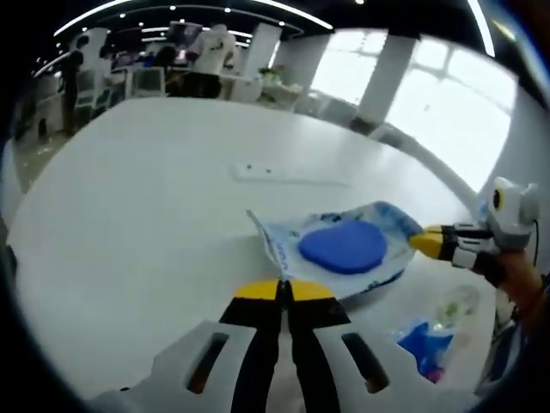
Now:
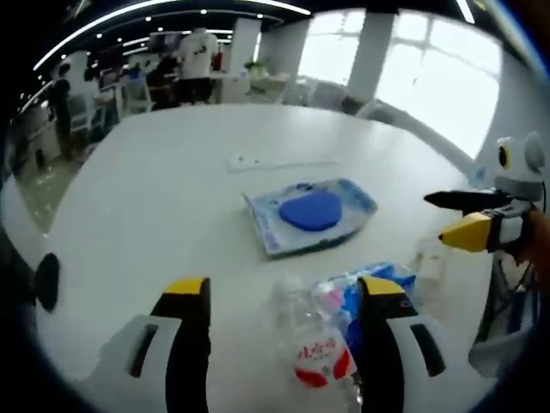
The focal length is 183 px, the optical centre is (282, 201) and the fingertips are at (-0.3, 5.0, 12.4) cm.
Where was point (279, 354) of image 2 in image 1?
out of view
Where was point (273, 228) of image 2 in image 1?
[294, 267]
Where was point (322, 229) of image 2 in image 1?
[364, 270]
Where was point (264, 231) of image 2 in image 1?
[282, 268]
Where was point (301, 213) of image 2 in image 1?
[331, 250]
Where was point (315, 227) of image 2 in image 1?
[354, 268]
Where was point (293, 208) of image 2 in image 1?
[319, 243]
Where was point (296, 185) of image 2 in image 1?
[320, 215]
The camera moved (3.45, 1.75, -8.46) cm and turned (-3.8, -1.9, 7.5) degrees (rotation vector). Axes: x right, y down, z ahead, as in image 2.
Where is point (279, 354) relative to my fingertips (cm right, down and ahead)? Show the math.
In image 1: out of view, so can't triangulate
Depth ≈ 13.2 cm
Right of the camera ≈ -0.2 cm
Down from the camera ≈ 14.9 cm
From the fingertips = (right, down, depth) − fingertips = (-0.2, 14.9, 13.2) − (-0.3, 5.0, 12.4) = (0.1, 9.9, 0.8) cm
Between the fingers? no
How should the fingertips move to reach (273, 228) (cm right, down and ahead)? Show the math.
In image 1: (294, 267)
Lens distortion: small
Without the rotation = (294, 267) rotated by (3.8, 1.9, -7.5) degrees = (307, 251)
Disparity in x = 307 − 273 = 34 px
Pixels from centre = 307 − 282 = 25 px
Depth = (focal length × move right − pixels from centre × move ahead) ÷ disparity = (183 × 3.45 − 25 × (-8.46)) ÷ 34 = (631.35 − (-211.5)) ÷ 34 = 842.85 ÷ 34 = 24.8 cm
Right of the camera = (x − centre x) × depth ÷ focal length = (273 − 282) × 24.8 ÷ 183 = -1.2 cm
Down from the camera = (y − centre y) × depth ÷ focal length = (228 − 201) × 24.8 ÷ 183 = 3.7 cm
From the fingertips = (right, down, depth) − fingertips = (-1.2, 3.7, 24.8) − (-0.3, 5.0, 12.4) = (-0.9, -1.3, 12.4) cm
Between the fingers? no
